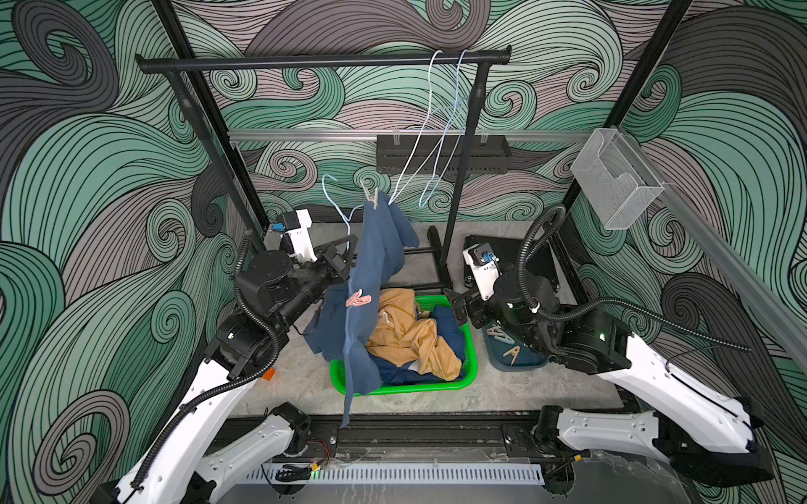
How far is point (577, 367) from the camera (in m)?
0.398
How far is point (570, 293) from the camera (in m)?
1.035
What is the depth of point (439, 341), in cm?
78.6
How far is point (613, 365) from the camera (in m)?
0.382
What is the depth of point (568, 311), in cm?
44.7
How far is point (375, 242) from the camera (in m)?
0.686
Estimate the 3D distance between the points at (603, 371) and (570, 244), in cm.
89.9
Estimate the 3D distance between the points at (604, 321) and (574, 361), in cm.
7.0
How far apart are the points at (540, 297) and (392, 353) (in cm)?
54.2
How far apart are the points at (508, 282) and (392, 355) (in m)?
0.510
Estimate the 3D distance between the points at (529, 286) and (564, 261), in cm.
87.7
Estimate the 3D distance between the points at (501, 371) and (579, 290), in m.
0.482
